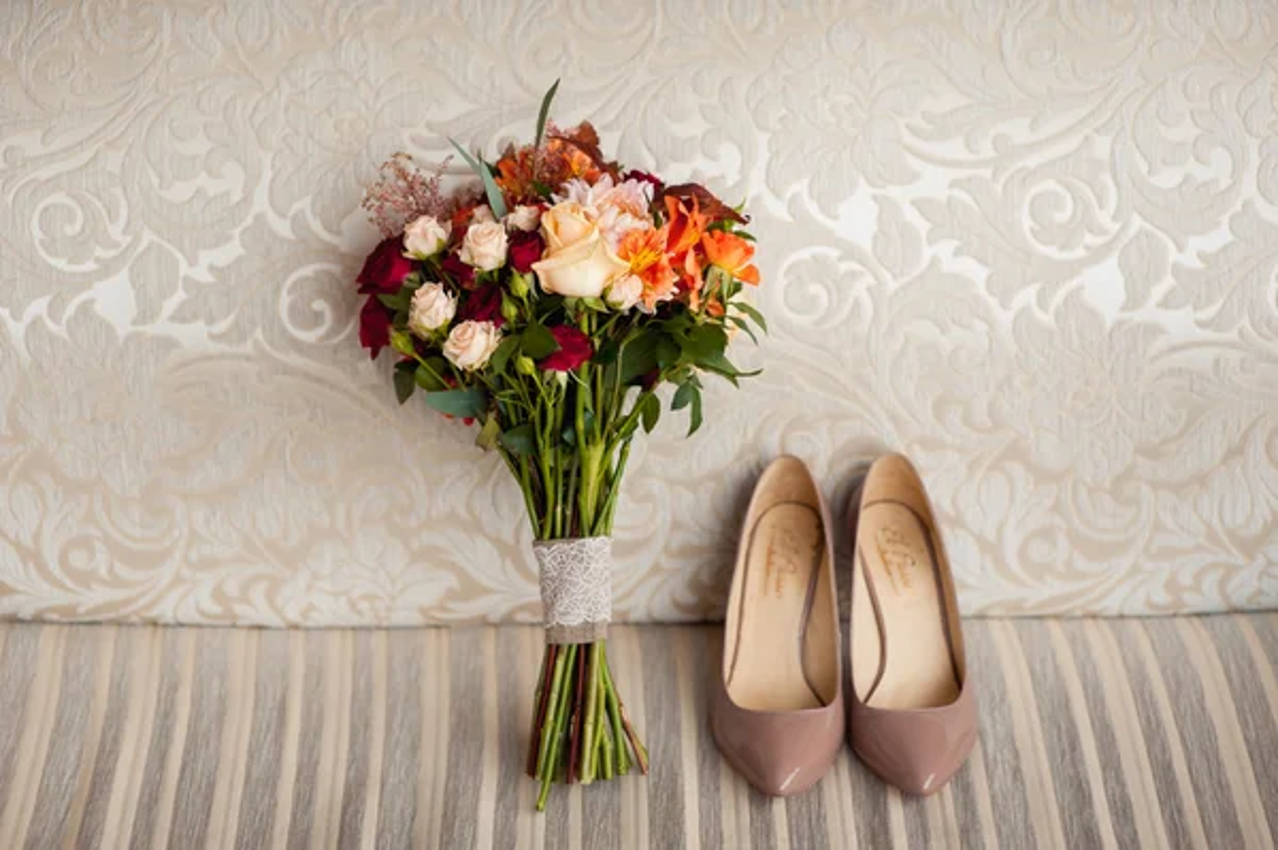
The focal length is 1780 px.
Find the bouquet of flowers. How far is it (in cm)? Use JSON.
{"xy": [556, 365], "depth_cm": 98.3}
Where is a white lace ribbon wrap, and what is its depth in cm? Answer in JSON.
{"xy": [576, 589], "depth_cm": 106.1}
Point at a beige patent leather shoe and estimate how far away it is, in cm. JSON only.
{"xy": [782, 640], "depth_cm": 115.3}
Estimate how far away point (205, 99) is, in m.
1.12
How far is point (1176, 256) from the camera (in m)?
1.14
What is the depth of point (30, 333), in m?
1.13
